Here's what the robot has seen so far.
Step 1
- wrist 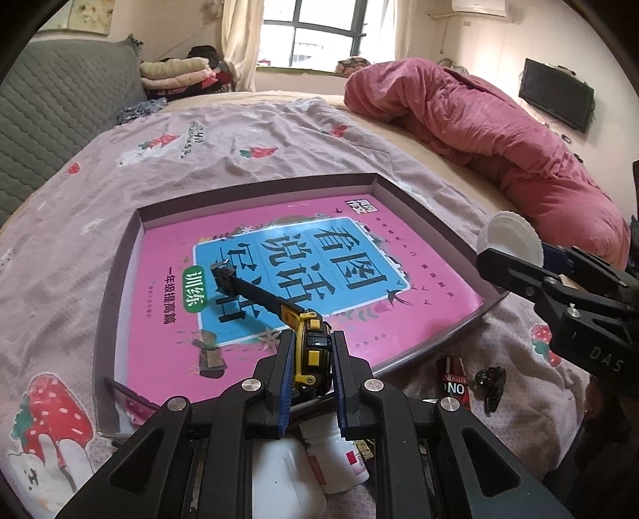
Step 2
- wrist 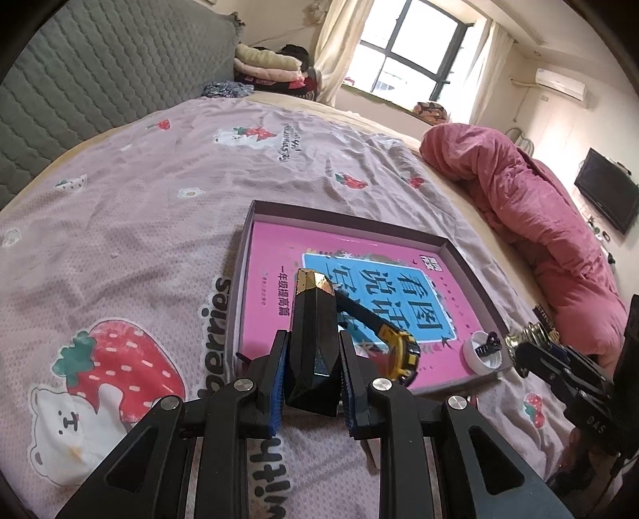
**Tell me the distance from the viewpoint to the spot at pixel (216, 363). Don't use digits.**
Sixteen centimetres.

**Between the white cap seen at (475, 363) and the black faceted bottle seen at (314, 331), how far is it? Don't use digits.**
Twenty-one centimetres.

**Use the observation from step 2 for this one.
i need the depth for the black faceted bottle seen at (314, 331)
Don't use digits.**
Ten centimetres.

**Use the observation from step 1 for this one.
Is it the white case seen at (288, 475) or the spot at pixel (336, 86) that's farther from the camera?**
The spot at pixel (336, 86).

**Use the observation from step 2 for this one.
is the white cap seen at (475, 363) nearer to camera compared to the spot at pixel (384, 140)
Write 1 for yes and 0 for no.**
1

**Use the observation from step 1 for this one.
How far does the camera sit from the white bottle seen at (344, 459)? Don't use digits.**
Ten centimetres.

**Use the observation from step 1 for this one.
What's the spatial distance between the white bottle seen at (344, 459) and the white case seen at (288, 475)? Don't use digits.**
Three centimetres.

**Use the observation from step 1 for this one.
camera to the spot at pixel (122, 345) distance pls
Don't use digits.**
Thirteen centimetres.

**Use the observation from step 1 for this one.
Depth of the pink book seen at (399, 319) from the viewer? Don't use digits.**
Eighteen centimetres.

